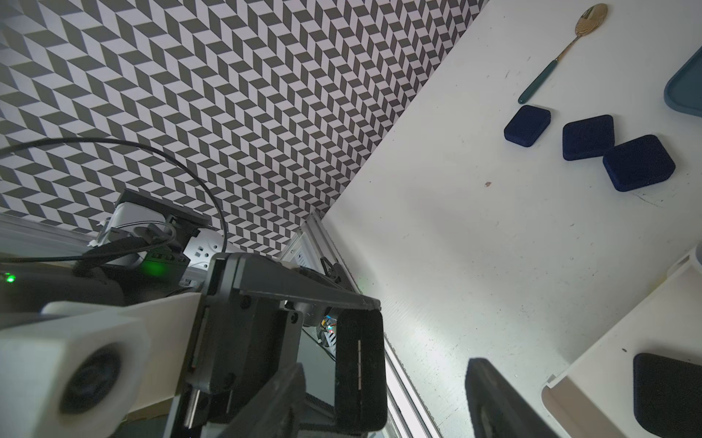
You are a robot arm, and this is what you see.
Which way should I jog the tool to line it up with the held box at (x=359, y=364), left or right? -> Left.
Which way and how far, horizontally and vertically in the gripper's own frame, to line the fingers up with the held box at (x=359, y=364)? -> Left by 0.011 metres / down by 0.039 metres.
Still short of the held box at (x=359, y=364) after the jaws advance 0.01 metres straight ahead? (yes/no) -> Yes.
